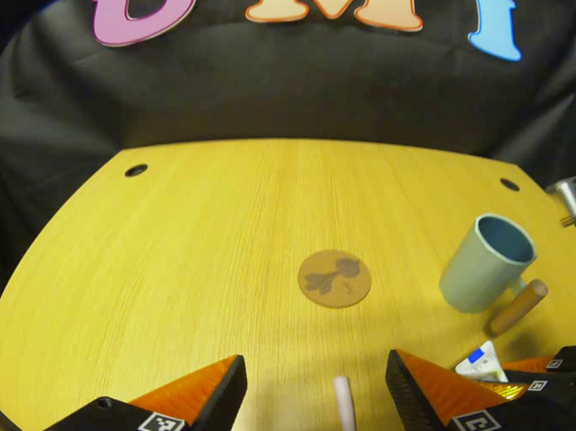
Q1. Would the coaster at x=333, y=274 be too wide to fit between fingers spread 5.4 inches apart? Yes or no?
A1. no

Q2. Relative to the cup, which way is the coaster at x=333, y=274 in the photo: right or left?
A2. left

